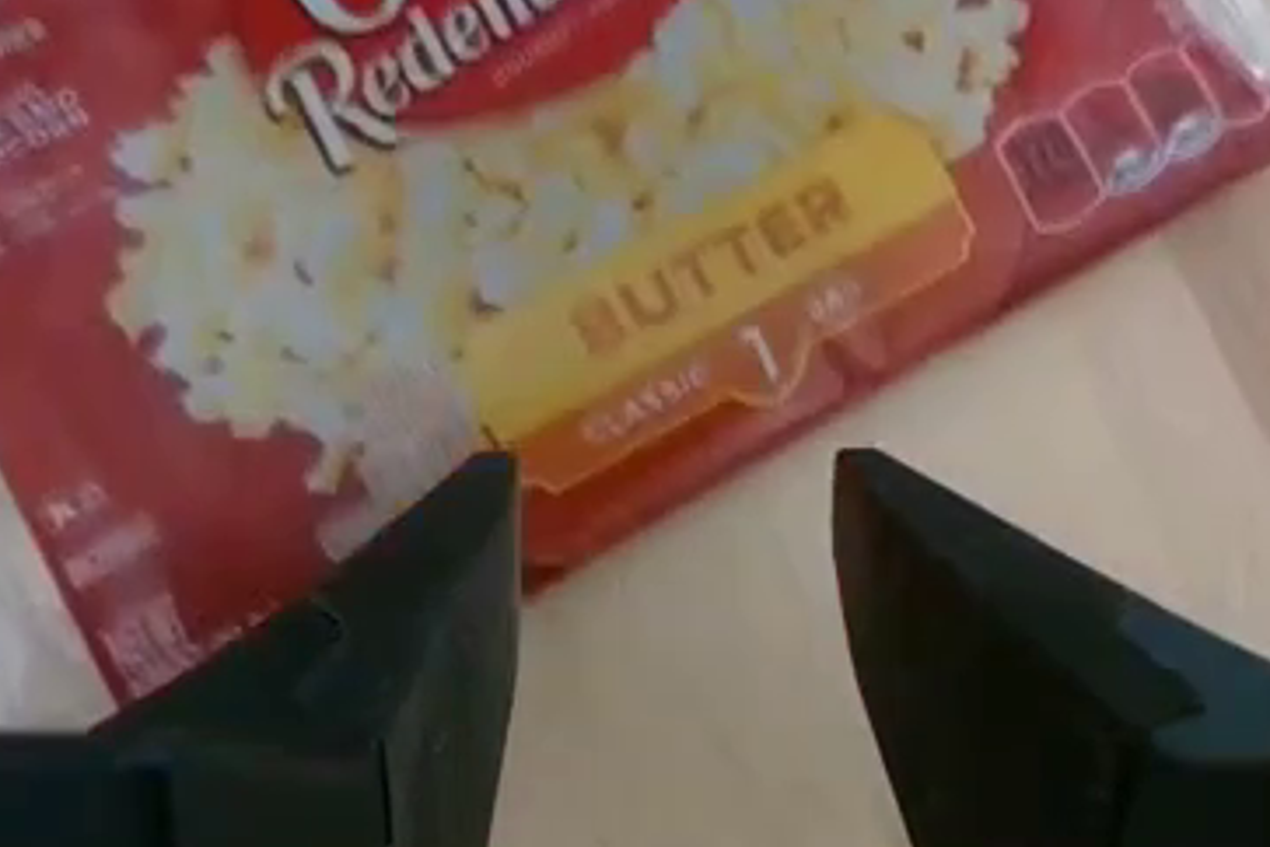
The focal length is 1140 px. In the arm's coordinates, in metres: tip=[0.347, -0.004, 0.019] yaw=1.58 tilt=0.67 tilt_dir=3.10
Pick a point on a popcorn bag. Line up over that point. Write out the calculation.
Popcorn bag: at (572, 85)
Spot straight below the gripper: (666, 516)
Offset right in the picture: about -0.012 m
Offset up in the picture: about 0.050 m
Picture right, in the arm's axes = (cos(yaw), sin(yaw)) = (cos(1.58), sin(1.58)) = (-0.009, 1.000)
Picture up, in the arm's axes = (-sin(yaw), cos(yaw)) = (-1.000, -0.009)
Move = offset right * picture right + offset up * picture up = -0.012 * (-0.009, 1.000) + 0.050 * (-1.000, -0.009) = (-0.050, -0.012) m
New position = tip + move = (0.347, -0.004) + (-0.050, -0.012) = (0.297, -0.016) m
Length of the move = sqrt((-0.050)^2 + (-0.012)^2) = 0.051 m
Lined up before moving (within 0.02 m)? 0.051 >= 0.02, so no
